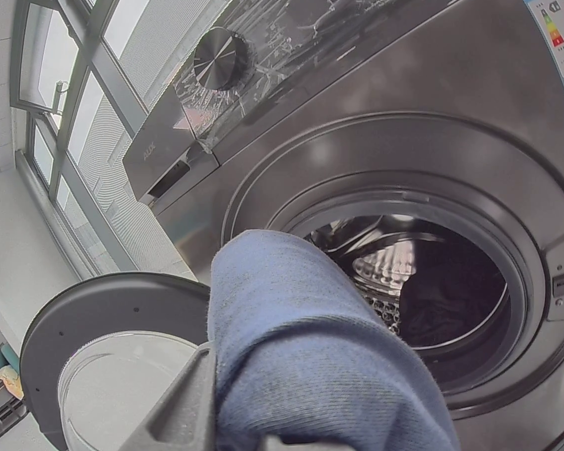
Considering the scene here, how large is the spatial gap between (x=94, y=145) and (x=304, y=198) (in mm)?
2217

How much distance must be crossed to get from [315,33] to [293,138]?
93 mm

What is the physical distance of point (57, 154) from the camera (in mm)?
2015

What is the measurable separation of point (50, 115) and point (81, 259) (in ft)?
6.141

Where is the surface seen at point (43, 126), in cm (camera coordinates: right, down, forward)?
(-250.6, -105.9, 190.1)

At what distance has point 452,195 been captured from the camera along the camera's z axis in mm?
201

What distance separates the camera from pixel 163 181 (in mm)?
338

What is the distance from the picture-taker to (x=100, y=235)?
2.246m

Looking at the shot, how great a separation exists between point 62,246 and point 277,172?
3.674 m

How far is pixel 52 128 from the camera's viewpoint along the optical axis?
195.5 centimetres

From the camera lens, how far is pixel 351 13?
0.149 metres

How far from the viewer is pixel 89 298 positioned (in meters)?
0.291

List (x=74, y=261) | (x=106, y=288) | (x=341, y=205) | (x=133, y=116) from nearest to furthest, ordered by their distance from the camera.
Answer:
(x=341, y=205)
(x=106, y=288)
(x=133, y=116)
(x=74, y=261)

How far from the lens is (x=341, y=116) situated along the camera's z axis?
20.2 centimetres

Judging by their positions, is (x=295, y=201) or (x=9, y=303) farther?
(x=9, y=303)

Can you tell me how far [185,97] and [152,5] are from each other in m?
1.320

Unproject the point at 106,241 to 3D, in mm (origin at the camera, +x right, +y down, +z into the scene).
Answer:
(-1775, 187, 2261)

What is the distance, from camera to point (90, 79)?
135.6 centimetres

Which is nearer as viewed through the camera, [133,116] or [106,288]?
[106,288]

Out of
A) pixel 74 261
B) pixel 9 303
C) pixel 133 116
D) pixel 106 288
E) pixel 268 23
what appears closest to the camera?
pixel 268 23

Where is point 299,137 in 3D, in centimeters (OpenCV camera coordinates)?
(1.8, -7.9, 22.8)

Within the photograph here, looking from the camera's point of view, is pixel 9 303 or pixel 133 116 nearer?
pixel 133 116

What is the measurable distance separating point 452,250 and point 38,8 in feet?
9.158
